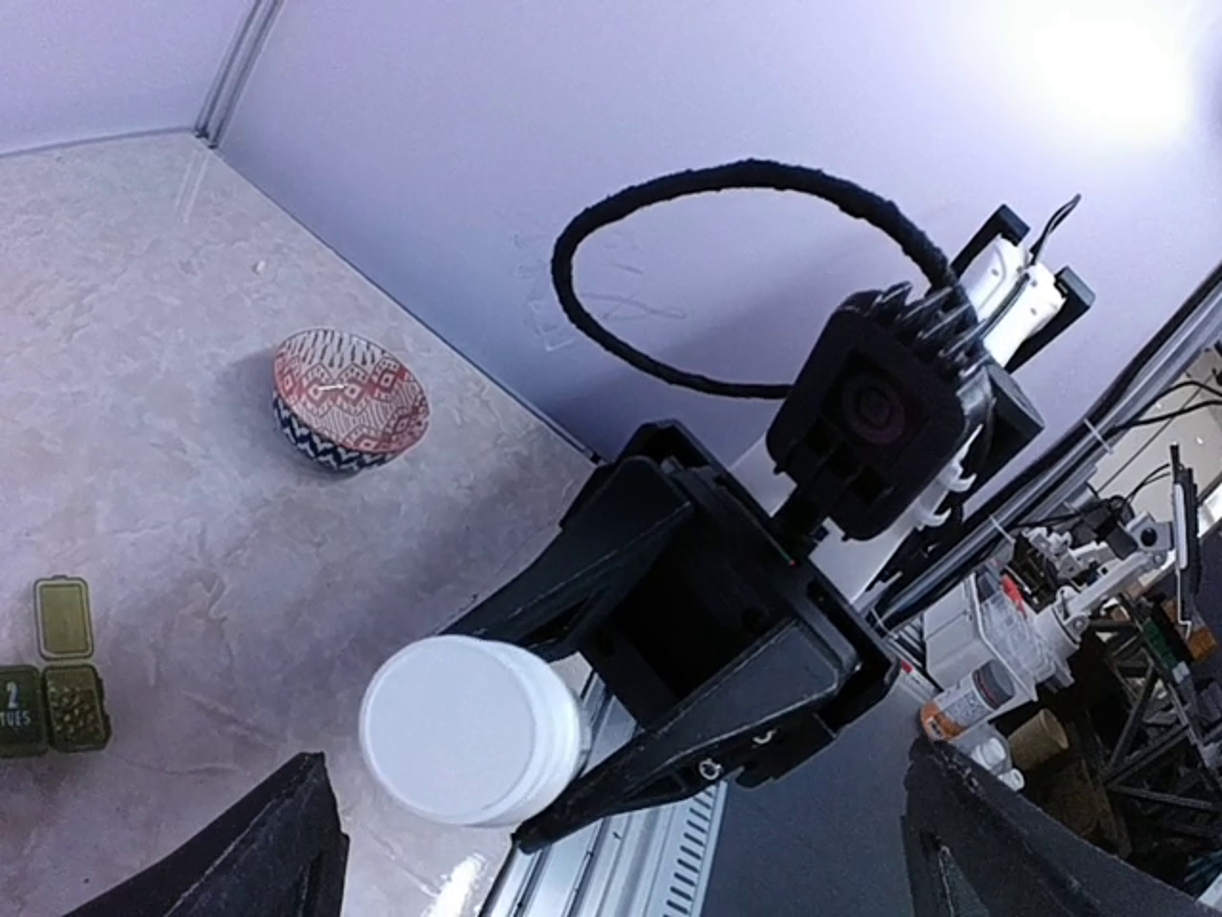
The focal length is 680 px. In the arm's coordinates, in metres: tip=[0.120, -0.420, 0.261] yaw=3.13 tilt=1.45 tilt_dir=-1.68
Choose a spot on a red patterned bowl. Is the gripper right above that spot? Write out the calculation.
Red patterned bowl: pixel (350, 405)
Where the gripper would land: below the image
Gap right in the image ≈ -0.076 m
Gap up in the image ≈ 0.370 m
Image right, in the arm's axes = (cos(yaw), sin(yaw)) = (cos(3.13), sin(3.13)) = (-1.000, 0.012)
Image up, in the arm's axes = (-sin(yaw), cos(yaw)) = (-0.012, -1.000)
Move = gap right × image right + gap up × image up = -0.076 × (-1.000, 0.012) + 0.370 × (-0.012, -1.000) = (0.072, -0.371) m
Goal = tip + move = (0.120, -0.420) + (0.072, -0.371) = (0.192, -0.791) m
Distance to move = √(0.072² + (-0.371)²) = 0.378 m
Lined up (within 0.02 m)? 0.378 ≥ 0.02, so no
